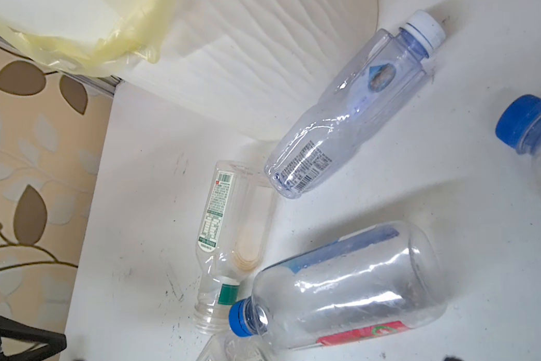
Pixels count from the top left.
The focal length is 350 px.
* **the white bottle located at (241,201) breadth:** 0.073 meters
* **the blue-labelled bottle located at (386,74) breadth:** 0.055 meters
* **the blue-labelled bottle located at (386,74)/the white bottle located at (241,201) farther from lens:** the white bottle
